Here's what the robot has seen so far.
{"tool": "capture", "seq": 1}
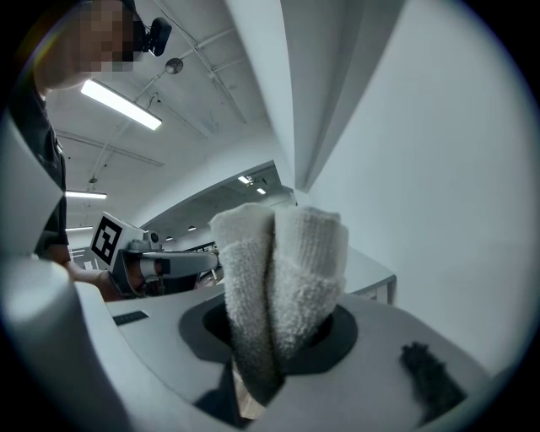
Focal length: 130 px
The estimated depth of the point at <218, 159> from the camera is 2.37 metres.
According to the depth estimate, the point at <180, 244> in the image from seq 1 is 5.35 metres from the camera.
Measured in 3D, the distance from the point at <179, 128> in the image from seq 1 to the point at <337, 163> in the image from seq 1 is 3.06 metres.
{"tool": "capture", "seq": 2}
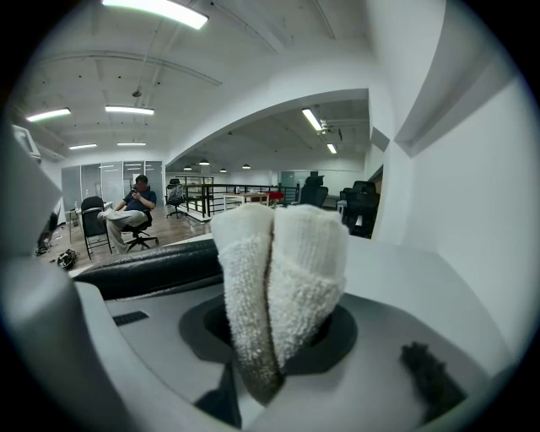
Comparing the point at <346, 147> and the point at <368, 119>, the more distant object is the point at <346, 147>.
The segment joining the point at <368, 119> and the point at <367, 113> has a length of 0.29 metres.
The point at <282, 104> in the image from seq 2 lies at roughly 1.39 metres from the camera.
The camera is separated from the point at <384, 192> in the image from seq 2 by 0.98 metres.
